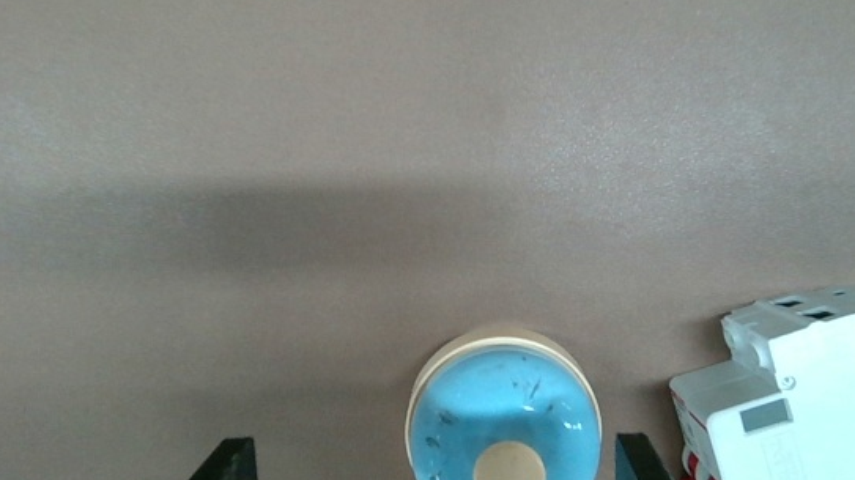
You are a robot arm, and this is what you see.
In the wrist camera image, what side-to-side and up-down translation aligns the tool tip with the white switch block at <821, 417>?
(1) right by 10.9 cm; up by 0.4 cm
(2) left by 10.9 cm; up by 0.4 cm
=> (1) right by 10.9 cm; up by 0.4 cm
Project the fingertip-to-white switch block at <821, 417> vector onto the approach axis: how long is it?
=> 0.8 cm
